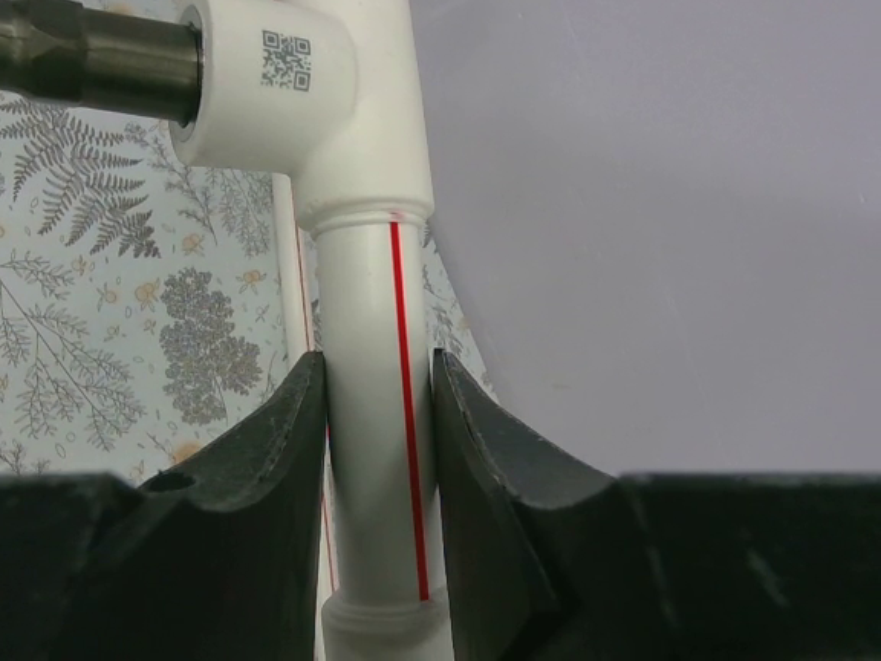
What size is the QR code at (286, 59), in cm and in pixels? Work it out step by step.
True size: about 1.1 cm
Edge pixels: (285, 87), (287, 35)
Size in the image = sqrt((287 - 285)^2 + (87 - 35)^2) = 52 px
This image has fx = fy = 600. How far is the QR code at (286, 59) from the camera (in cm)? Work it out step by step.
Depth = focal length * true size / size in the image = 600 * 1.1 / 52 = 12.7 cm
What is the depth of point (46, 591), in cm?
3.1
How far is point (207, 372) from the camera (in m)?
0.504
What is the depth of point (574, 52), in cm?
51.2
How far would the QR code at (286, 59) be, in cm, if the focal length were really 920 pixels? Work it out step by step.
Depth = focal length * true size / size in the image = 920 * 1.1 / 52 = 19.5 cm
